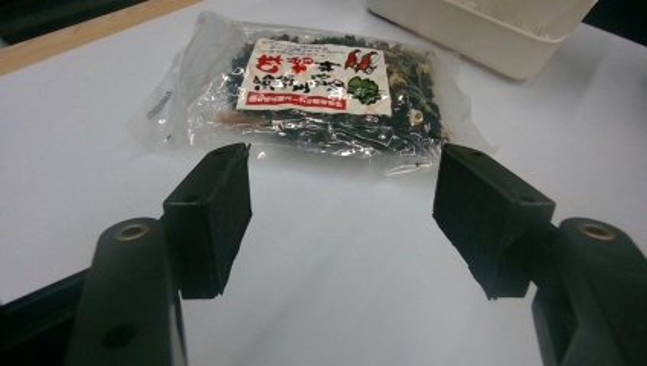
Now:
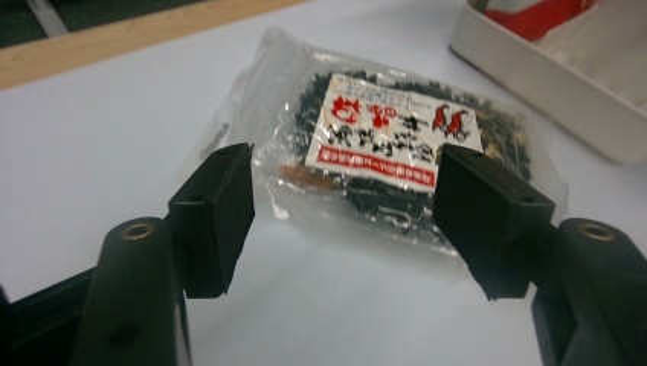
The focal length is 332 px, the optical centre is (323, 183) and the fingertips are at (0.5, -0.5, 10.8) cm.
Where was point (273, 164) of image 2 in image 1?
[209, 112]
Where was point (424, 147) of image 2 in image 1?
[337, 81]
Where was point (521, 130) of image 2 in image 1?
[426, 62]
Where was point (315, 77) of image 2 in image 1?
[243, 44]
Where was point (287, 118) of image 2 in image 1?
[218, 76]
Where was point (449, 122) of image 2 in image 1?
[359, 62]
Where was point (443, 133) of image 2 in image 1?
[353, 70]
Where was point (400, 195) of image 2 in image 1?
[318, 119]
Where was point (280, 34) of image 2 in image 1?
[211, 16]
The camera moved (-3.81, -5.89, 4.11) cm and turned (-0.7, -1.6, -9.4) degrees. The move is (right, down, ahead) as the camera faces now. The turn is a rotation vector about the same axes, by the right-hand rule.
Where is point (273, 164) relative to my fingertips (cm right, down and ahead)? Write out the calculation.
Same point in image 1: (209, 112)
Lens distortion: small
With the camera's turn undone = (209, 112) rotated by (0.7, 1.6, 9.4) degrees = (232, 92)
Parallax in y = 92 - 164 = -72 px
Pixels from centre = 92 - 183 = -91 px
Depth = (focal length · move down - pixels from centre · move ahead) / parallax = (332 · (-5.89) - (-91) · 4.11) / (-72) = (-1955.48 - (-374.01)) / (-72) = -1581.47 / (-72) = 22.0 cm
Right of the camera = (x - centre x) · depth / focal length = (273 - 323) · 22.0 / 332 = -3.3 cm
Down from the camera = (y - centre y) · depth / focal length = (164 - 183) · 22.0 / 332 = -1.3 cm
Offset = (right, down, depth) - fingertips = (-3.3, -1.3, 22.0) - (0.5, -0.5, 10.8) = (-3.8, -0.8, 11.2) cm
Between the fingers? no
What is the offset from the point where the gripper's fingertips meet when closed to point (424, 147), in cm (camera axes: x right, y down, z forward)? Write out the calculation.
Same point in image 1: (337, 81)
Lens distortion: small
With the camera's turn undone = (337, 81) rotated by (0.7, 1.6, 9.4) degrees = (363, 81)
Parallax in y = 81 - 147 = -66 px
Pixels from centre = 81 - 183 = -102 px
Depth = (focal length · move down - pixels from centre · move ahead) / parallax = (332 · (-5.89) - (-102) · 4.11) / (-66) = (-1955.48 - (-419.22)) / (-66) = -1536.26 / (-66) = 23.3 cm
Right of the camera = (x - centre x) · depth / focal length = (424 - 323) · 23.3 / 332 = 7.1 cm
Down from the camera = (y - centre y) · depth / focal length = (147 - 183) · 23.3 / 332 = -2.5 cm
Offset = (right, down, depth) - fingertips = (7.1, -2.5, 23.3) - (0.5, -0.5, 10.8) = (6.6, -2.0, 12.5) cm
Between the fingers? no
